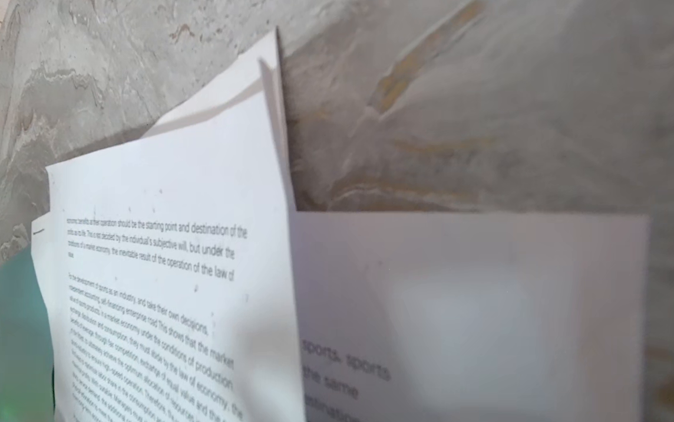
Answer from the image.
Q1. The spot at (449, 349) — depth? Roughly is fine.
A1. 3 inches

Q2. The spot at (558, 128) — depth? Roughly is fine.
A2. 3 inches

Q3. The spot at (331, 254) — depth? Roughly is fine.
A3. 4 inches

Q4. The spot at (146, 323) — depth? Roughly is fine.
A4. 5 inches

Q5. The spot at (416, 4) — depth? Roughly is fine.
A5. 3 inches

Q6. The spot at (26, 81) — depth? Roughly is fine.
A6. 10 inches

